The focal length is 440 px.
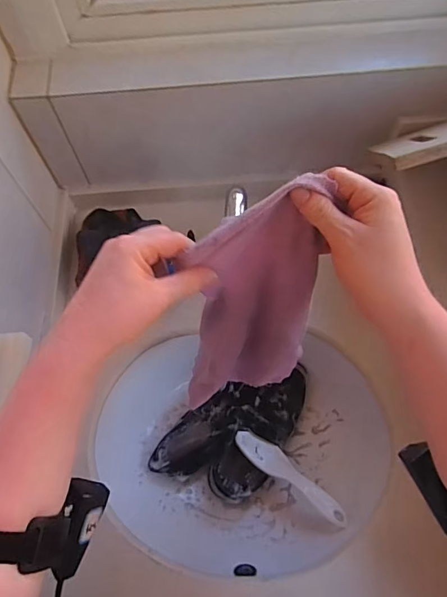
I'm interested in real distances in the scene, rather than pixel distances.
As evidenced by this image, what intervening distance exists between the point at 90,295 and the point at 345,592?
1.615 feet

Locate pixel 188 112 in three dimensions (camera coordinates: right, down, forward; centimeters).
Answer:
(-4.8, -26.1, 61.7)

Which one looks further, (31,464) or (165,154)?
(165,154)

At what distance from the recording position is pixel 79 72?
1.952 feet

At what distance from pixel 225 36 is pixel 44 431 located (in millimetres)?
540

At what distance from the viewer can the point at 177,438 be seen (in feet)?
2.448

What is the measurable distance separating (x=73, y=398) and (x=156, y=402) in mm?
440

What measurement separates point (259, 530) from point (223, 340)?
366 mm

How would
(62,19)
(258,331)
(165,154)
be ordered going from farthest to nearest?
1. (165,154)
2. (62,19)
3. (258,331)

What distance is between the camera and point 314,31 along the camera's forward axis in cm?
59.2

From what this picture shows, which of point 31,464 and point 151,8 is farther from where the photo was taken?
point 151,8

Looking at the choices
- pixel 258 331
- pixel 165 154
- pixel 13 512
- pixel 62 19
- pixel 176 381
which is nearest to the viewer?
pixel 13 512

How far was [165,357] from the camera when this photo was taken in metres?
0.753

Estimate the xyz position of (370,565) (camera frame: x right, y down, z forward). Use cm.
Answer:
(18.3, 33.2, 54.8)

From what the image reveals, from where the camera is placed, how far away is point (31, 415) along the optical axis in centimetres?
30.1

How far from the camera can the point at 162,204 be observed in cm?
81.3

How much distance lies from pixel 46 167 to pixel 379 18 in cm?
53.0

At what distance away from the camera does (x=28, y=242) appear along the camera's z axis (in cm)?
62.4

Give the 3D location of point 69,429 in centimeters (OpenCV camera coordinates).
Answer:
(-11.4, 9.7, 32.5)

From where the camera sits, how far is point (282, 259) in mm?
364

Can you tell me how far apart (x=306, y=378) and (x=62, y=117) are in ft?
1.859

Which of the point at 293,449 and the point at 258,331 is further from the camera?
the point at 293,449

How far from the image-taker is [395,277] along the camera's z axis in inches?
11.84
